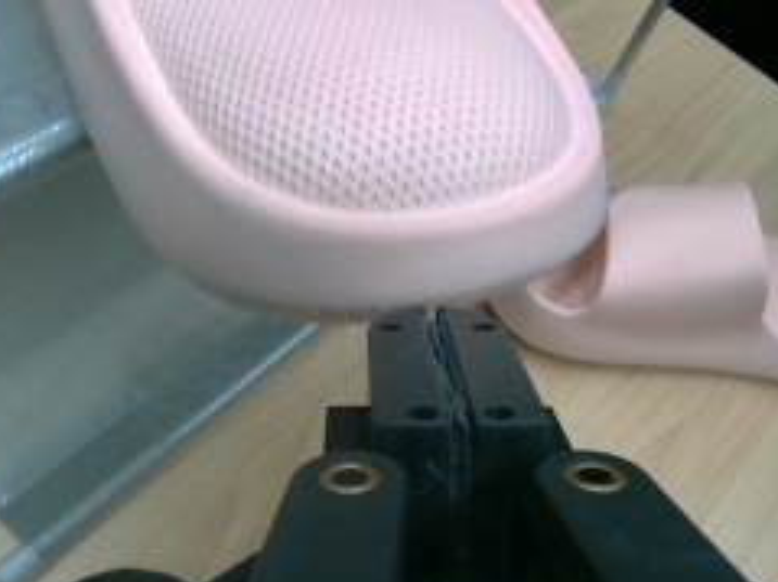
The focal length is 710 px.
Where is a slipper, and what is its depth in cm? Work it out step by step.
Position in the image: (691, 294)
Opposite edges: (691, 366), (712, 186)
Span in the image = √((712 - 691)² + (366 - 186)²) = 181 px
True span ≈ 9.4 cm
Distance from the camera = focal length · true span / span in the image = 710 · 9.4 / 181 = 36.9 cm
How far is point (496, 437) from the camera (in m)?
0.087
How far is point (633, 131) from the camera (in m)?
0.490
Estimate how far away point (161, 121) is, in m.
0.137
